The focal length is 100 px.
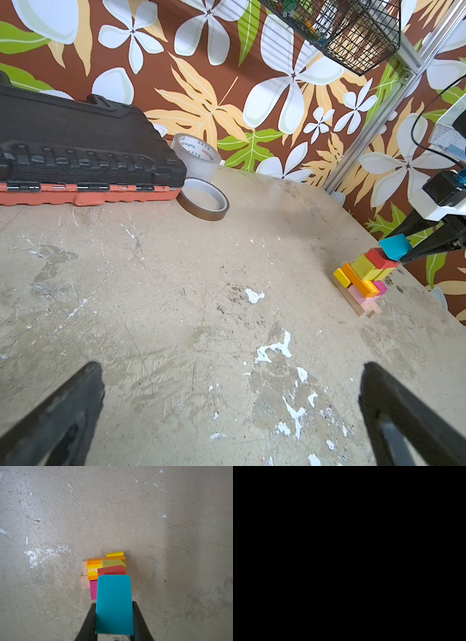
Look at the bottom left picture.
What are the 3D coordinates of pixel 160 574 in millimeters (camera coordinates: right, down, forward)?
(94, 42, 218)

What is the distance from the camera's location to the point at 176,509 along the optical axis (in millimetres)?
197

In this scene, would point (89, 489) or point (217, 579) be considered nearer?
point (89, 489)

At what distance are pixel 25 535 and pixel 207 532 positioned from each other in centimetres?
35.1

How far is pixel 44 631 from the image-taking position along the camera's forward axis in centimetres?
19.1

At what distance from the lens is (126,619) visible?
7.6 cm

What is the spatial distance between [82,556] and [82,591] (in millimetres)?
68

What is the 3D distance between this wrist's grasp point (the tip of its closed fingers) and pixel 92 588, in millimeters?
60

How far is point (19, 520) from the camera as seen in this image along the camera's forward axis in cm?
14.7

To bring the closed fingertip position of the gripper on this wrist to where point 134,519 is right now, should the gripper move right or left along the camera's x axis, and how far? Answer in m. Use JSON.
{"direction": "right", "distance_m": 0.040}

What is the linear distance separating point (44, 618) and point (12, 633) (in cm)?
6.7

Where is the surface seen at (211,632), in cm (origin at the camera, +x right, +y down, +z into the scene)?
(26.2, 20.5, 28.9)

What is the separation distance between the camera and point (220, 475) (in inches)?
8.00

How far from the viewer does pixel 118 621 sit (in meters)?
0.071

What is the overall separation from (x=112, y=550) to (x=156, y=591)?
13.2 cm

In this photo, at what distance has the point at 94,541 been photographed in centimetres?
17.7

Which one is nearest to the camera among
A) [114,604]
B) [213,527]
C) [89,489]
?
[114,604]

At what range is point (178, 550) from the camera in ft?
0.709

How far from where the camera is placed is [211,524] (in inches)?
8.68

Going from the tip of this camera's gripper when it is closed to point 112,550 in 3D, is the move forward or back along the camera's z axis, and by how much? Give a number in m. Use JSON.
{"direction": "forward", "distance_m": 0.092}

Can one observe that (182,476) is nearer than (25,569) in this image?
No

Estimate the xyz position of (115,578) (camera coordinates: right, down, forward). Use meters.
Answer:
(-0.002, 0.021, 0.088)

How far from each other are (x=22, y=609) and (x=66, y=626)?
0.090 metres

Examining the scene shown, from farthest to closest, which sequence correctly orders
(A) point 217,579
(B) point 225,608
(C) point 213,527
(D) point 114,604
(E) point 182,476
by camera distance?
(B) point 225,608
(A) point 217,579
(C) point 213,527
(E) point 182,476
(D) point 114,604

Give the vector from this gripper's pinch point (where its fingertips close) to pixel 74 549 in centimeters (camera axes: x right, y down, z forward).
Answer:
(-6.9, -5.7, 7.8)

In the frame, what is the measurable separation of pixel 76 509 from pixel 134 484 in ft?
0.358
